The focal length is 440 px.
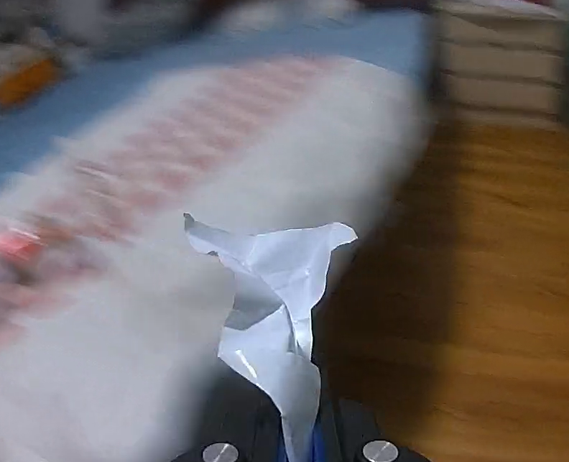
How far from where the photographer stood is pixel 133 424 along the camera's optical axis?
30.2 centimetres

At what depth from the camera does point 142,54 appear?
75.73 inches

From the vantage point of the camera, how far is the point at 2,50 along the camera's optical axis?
7.192ft

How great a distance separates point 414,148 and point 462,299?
39.4cm

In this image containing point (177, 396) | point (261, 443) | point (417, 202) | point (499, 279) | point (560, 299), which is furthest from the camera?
point (417, 202)

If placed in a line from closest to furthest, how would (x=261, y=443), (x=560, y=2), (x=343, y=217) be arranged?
(x=261, y=443) → (x=343, y=217) → (x=560, y=2)

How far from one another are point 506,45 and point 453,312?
1.158m

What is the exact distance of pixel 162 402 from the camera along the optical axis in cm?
30.9

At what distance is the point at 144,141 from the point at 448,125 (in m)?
1.331

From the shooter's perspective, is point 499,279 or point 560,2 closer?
point 499,279

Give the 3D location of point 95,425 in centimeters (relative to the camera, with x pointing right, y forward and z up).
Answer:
(-15.1, 30.2, -15.1)

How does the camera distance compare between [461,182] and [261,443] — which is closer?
[261,443]

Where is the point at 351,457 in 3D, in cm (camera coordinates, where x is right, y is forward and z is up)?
(1.3, 7.5, -4.3)

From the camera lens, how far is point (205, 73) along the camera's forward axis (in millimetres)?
1254

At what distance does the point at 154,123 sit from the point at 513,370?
98.0 cm

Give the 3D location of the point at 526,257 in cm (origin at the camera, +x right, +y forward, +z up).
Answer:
(64.8, 105.7, -6.3)

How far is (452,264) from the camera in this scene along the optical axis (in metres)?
1.094

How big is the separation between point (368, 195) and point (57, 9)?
2.946 meters

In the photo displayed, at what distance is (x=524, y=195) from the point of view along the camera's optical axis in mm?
1277

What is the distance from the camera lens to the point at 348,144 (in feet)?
2.246

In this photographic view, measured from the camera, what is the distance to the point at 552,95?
1.513 m

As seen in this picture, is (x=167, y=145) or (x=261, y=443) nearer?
(x=261, y=443)

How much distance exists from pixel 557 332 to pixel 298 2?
1565 mm
